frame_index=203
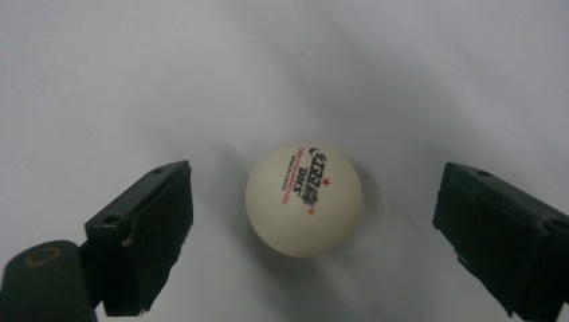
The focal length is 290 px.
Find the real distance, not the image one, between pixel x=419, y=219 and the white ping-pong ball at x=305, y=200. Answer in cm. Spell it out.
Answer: Seven centimetres.
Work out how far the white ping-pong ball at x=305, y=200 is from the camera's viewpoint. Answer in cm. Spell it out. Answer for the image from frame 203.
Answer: Eight centimetres.
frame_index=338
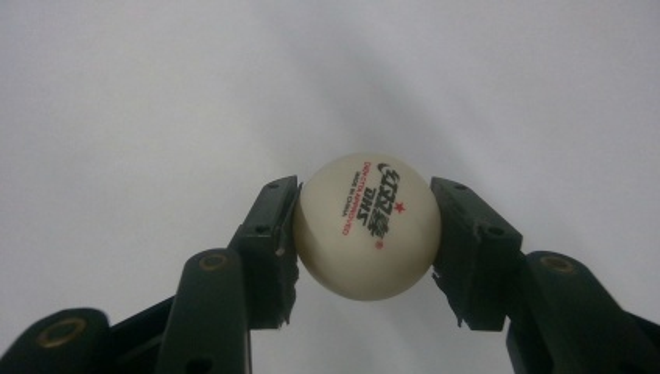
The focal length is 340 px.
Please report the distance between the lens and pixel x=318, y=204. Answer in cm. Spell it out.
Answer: Nine centimetres.
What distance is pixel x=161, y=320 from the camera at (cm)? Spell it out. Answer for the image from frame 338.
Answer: Seven centimetres.
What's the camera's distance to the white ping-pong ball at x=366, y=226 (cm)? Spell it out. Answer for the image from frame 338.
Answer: Eight centimetres.
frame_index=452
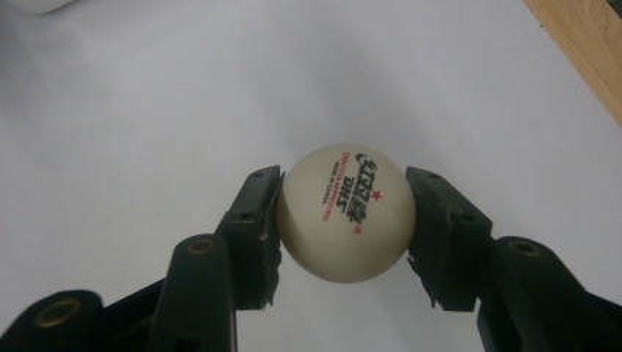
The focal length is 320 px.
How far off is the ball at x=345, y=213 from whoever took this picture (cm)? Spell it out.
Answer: Seven centimetres.
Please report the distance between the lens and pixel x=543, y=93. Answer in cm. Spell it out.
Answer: Twenty-seven centimetres.
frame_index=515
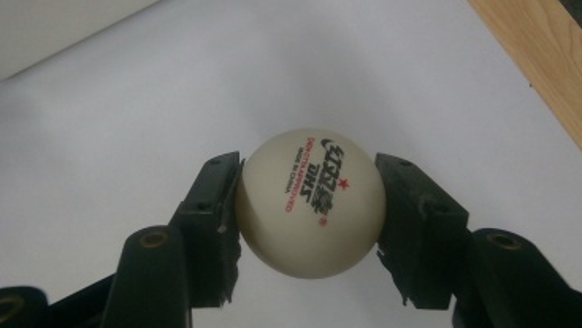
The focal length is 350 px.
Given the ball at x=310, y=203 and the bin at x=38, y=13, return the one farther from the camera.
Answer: The bin.
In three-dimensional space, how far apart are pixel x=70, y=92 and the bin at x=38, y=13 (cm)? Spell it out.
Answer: Six centimetres.
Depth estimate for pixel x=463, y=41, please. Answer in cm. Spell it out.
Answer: Thirty centimetres.
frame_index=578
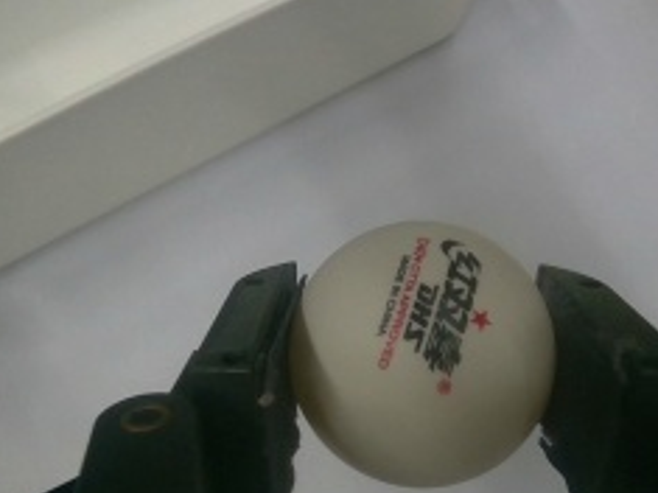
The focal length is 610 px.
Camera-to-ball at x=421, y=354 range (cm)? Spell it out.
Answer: Eight centimetres.
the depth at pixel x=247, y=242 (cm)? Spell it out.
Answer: Twenty-eight centimetres.
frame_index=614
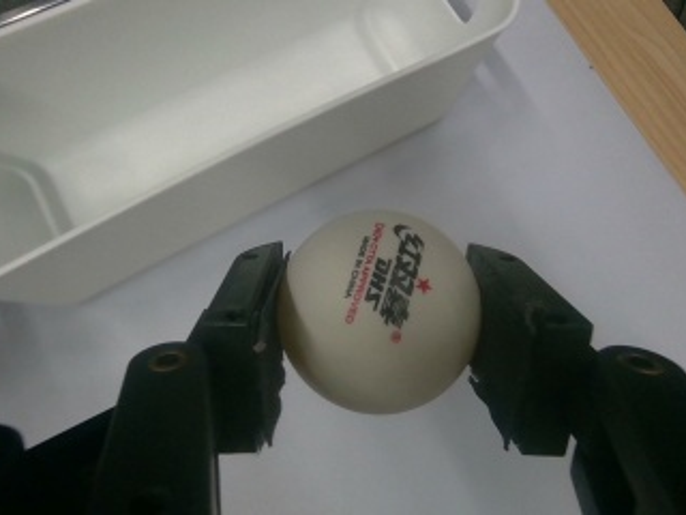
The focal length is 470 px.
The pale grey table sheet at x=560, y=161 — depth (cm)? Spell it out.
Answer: Thirty centimetres.
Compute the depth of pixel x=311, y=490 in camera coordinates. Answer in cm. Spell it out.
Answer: Twenty-five centimetres.
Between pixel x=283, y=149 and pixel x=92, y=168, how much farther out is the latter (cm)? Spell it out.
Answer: Seven centimetres.
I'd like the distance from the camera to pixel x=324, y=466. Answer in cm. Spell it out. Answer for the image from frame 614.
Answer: Twenty-five centimetres.
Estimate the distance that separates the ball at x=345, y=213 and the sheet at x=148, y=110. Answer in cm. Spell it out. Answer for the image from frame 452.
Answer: Twenty-two centimetres.
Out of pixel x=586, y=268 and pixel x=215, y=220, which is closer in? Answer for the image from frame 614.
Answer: Pixel x=215, y=220.
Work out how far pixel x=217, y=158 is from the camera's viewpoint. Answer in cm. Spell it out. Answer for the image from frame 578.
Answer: Twenty-nine centimetres.
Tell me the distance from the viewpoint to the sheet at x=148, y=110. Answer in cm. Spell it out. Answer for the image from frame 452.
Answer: Twenty-five centimetres.
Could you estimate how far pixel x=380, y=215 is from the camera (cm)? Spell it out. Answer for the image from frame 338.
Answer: Eight centimetres.
